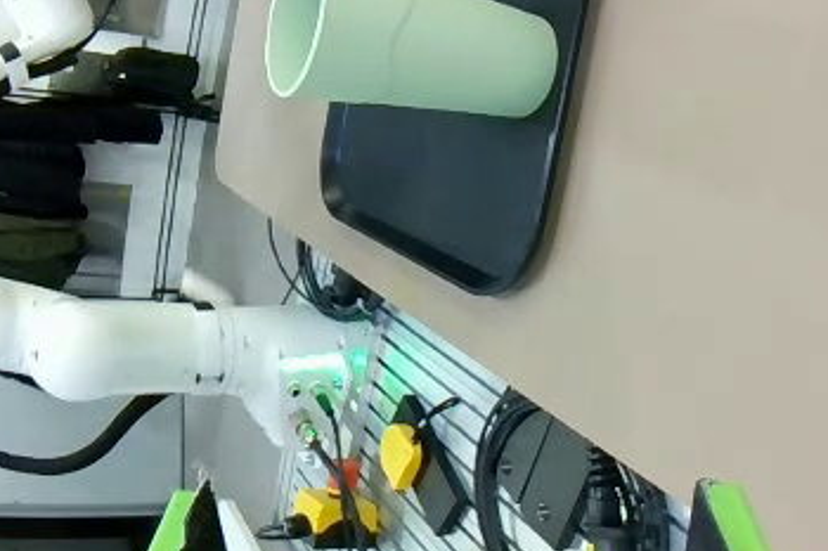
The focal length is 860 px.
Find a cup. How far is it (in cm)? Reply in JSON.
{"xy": [365, 29], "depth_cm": 43.2}
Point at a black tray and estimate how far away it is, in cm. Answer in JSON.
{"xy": [448, 188], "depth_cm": 61.2}
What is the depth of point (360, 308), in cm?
100.4
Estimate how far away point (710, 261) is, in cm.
40.0
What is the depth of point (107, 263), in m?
4.279
